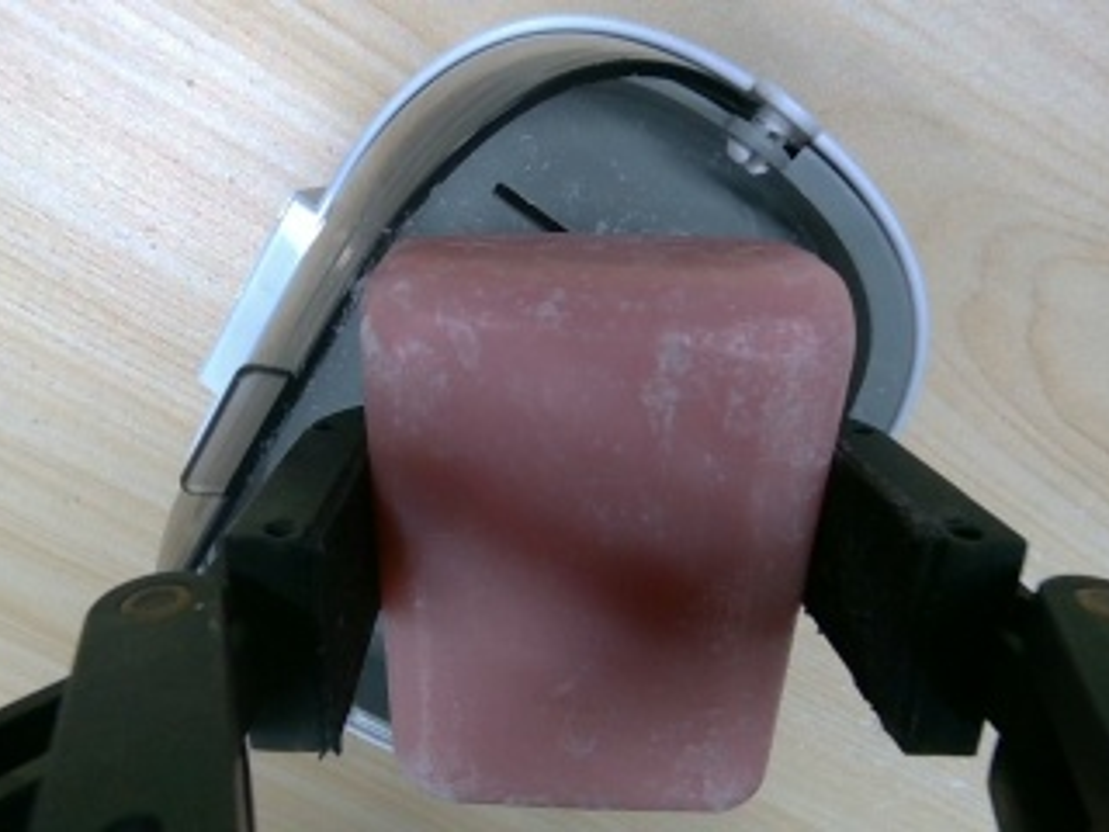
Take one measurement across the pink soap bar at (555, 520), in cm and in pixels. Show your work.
Physical span ~ 4.8 cm
Edge pixels: (378, 516), (811, 527)
Apparent span = sqrt((811 - 378)**2 + (527 - 516)**2) = 433 px
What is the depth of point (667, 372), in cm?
7.6
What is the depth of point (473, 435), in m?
0.080
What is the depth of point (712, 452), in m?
0.078
